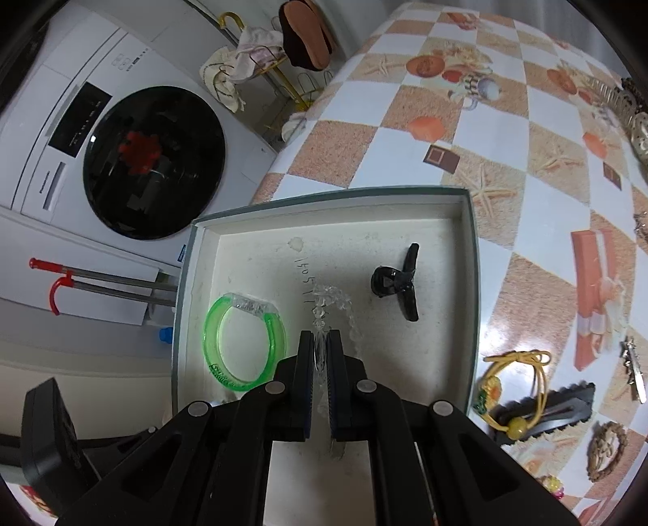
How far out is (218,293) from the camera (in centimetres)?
21.0

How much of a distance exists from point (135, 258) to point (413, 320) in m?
0.843

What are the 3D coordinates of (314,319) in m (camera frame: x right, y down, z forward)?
(-0.002, 0.029, 0.164)

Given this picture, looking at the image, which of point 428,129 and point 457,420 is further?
point 428,129

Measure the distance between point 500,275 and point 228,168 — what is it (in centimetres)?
89.9

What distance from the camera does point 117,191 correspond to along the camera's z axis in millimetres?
508

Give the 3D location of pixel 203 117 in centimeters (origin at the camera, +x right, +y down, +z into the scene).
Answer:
(-36.6, -51.3, 62.1)

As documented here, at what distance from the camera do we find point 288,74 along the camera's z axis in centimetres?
75.9

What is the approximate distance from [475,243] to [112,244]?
0.852 metres

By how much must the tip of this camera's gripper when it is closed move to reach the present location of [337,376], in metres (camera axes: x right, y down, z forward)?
(0.006, -0.001, -0.046)

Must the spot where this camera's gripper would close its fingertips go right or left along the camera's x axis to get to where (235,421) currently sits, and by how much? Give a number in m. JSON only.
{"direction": "left", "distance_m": 0.024}

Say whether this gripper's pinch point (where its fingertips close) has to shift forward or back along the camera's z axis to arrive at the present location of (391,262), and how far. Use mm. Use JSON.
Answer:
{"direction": "forward", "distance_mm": 21}

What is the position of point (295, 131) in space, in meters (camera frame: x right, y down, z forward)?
(-0.023, -0.148, 0.223)

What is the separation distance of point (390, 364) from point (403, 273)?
0.178 feet

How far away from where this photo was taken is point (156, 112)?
489mm

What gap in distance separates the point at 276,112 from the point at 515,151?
49.78 inches

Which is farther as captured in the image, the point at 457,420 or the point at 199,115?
the point at 199,115

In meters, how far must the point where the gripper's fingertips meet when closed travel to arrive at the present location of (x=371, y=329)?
0.037

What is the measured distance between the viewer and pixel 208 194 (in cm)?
78.2

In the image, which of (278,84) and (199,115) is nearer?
(199,115)

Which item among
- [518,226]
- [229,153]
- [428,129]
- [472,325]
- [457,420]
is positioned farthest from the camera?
[229,153]

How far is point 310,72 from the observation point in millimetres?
736

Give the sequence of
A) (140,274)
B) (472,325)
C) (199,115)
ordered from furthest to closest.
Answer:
(140,274)
(199,115)
(472,325)

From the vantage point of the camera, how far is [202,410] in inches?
2.41

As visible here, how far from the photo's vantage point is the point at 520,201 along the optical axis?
0.401ft

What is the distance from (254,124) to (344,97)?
102.1 cm

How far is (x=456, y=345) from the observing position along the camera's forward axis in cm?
12.3
